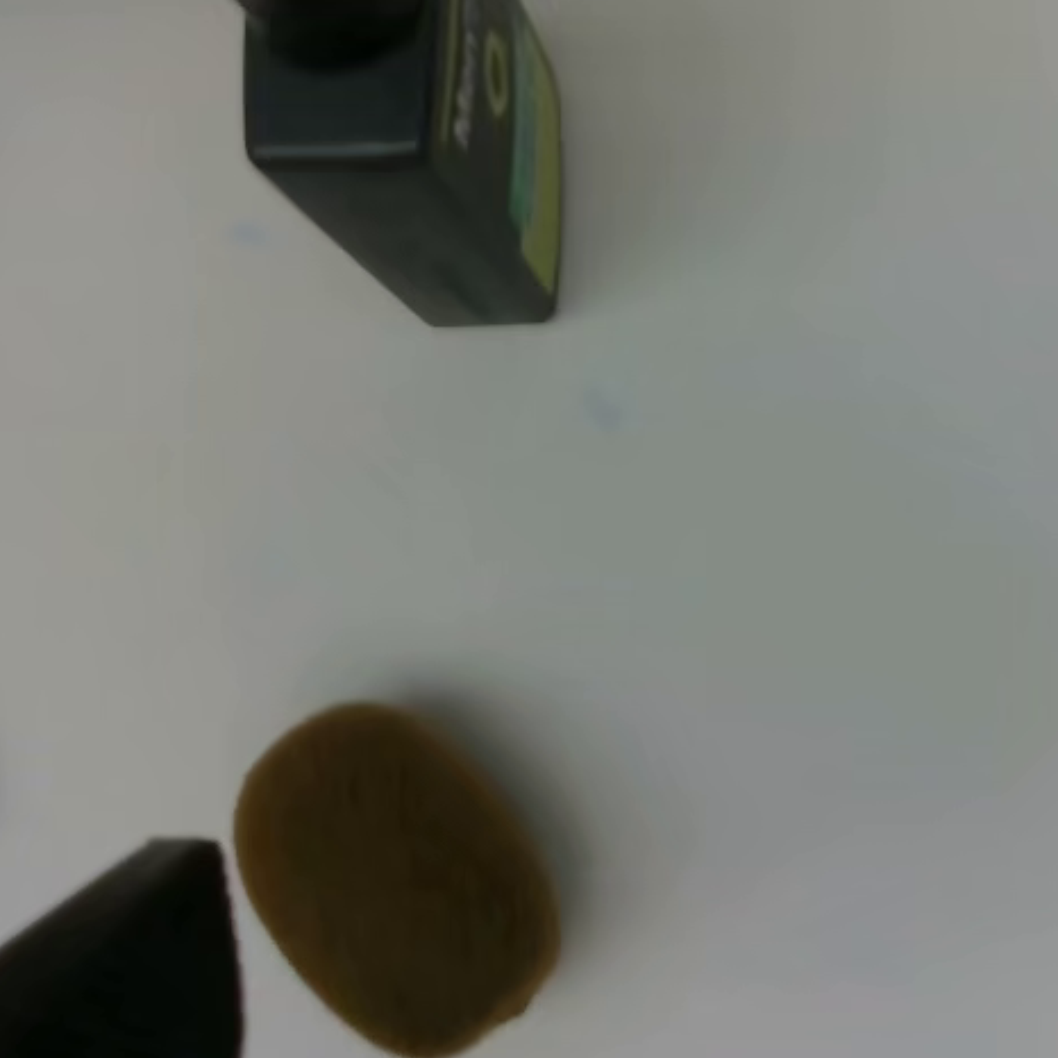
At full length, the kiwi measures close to 8.0 centimetres.
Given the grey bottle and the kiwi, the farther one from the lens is the kiwi.
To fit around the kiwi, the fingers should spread 5.7 centimetres.
